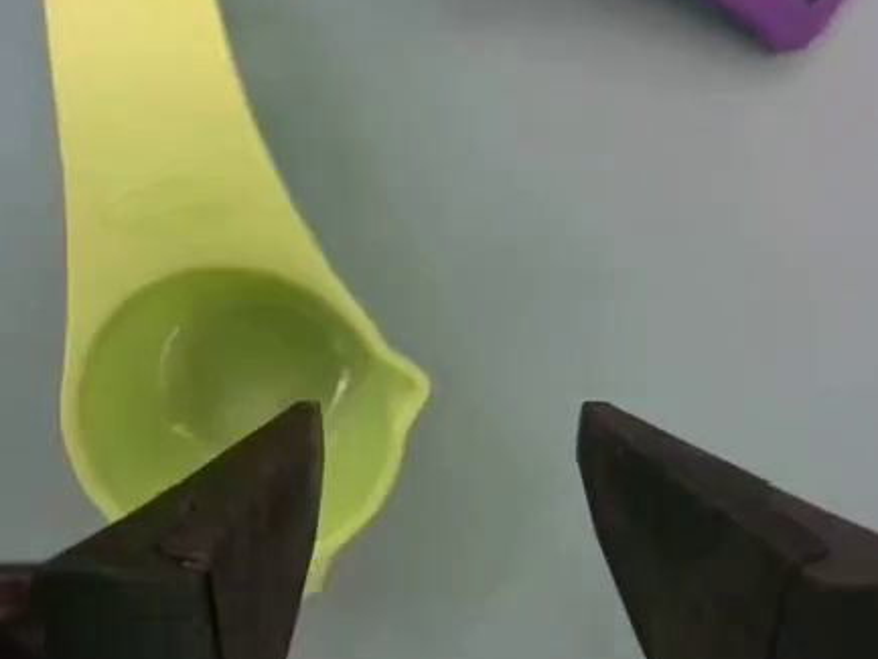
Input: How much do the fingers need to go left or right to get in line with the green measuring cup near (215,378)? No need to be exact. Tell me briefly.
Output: 6 cm to the left, roughly.
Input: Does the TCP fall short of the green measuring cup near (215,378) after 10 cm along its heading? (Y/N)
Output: N.
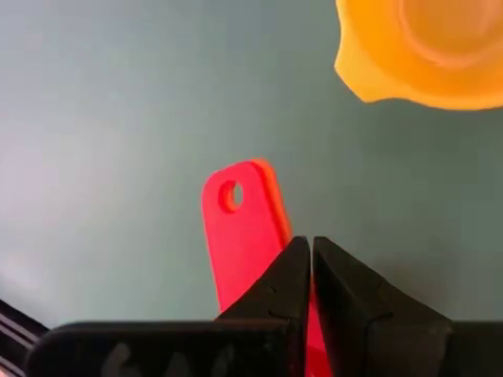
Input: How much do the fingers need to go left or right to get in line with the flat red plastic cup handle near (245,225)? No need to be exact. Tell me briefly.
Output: 2 cm to the left, roughly.
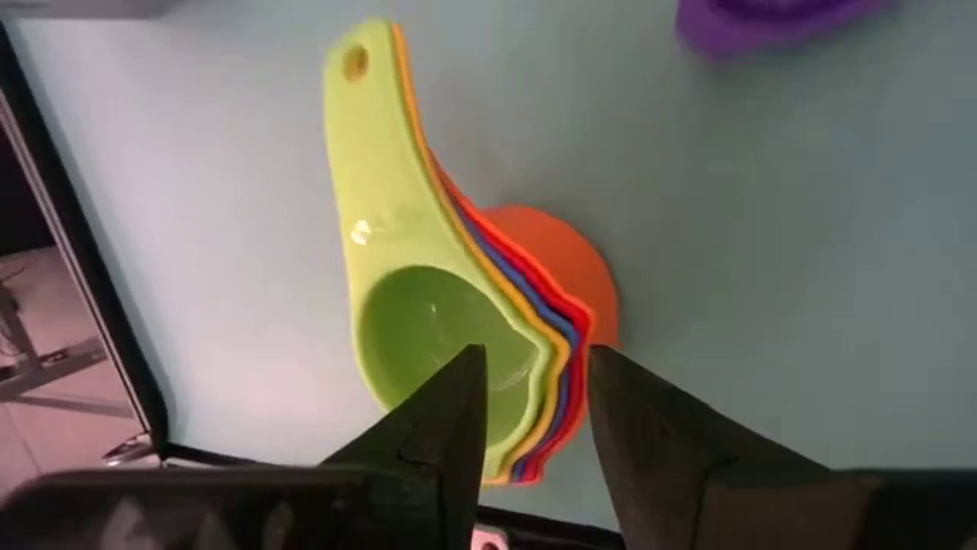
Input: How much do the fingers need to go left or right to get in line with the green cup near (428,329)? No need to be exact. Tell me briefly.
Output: 3 cm to the left, roughly.
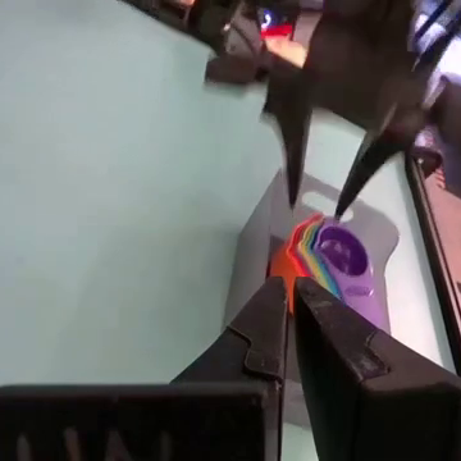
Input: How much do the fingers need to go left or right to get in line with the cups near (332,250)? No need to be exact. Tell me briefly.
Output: 5 cm to the right, roughly.
